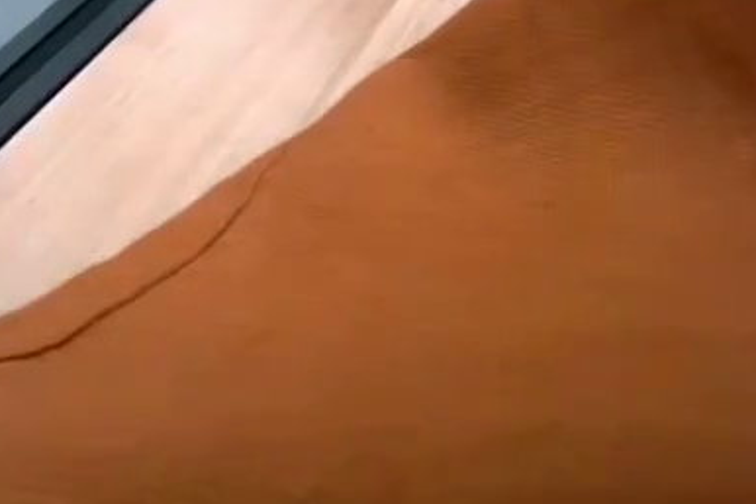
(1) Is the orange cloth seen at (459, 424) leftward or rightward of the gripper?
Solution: From what I can see, right.
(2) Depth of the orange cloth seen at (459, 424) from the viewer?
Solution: The orange cloth seen at (459, 424) sits about 8.7 centimetres away.
